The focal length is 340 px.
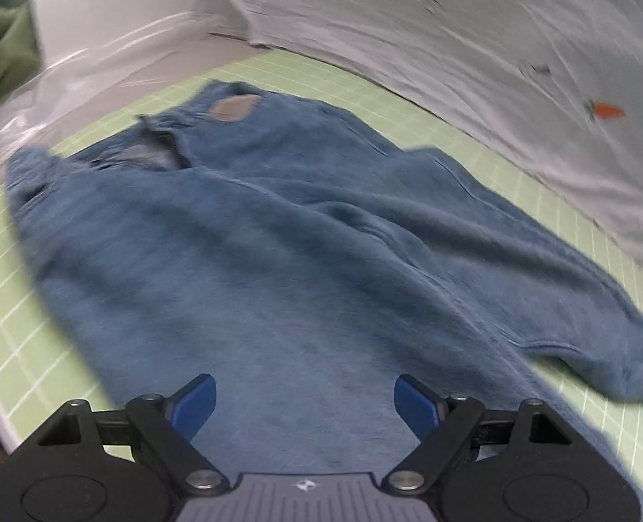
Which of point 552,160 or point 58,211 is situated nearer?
point 58,211

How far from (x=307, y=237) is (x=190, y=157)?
16.3cm

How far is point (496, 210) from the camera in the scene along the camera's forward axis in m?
0.392

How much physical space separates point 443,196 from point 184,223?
0.278 meters

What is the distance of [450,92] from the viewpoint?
51.7 centimetres

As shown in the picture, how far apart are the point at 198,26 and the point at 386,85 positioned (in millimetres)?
437

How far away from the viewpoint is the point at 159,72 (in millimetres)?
570

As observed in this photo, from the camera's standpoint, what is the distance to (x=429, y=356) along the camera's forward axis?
231mm

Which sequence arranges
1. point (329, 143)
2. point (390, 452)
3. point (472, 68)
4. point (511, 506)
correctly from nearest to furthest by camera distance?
point (511, 506) < point (390, 452) < point (329, 143) < point (472, 68)

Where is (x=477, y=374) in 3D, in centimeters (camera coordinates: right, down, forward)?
(11.5, 8.0, 22.2)

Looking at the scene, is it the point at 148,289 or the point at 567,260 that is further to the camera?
the point at 567,260

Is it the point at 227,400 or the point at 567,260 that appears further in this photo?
the point at 567,260

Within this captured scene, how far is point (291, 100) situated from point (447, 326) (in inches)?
12.46

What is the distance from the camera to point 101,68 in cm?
51.4

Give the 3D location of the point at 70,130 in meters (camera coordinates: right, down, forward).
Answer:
(-0.407, -0.232, 0.426)

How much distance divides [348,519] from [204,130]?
1.284 ft

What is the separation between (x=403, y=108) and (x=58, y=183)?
21.27 inches

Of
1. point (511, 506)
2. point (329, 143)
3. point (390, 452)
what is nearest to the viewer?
point (511, 506)

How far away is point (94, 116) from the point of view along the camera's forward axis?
455 mm

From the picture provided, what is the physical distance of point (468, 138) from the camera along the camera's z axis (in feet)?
1.793

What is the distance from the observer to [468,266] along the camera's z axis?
1.050ft

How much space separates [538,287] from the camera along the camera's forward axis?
0.329 m

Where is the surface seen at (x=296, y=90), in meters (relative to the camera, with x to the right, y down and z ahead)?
(-0.039, -0.300, 0.546)
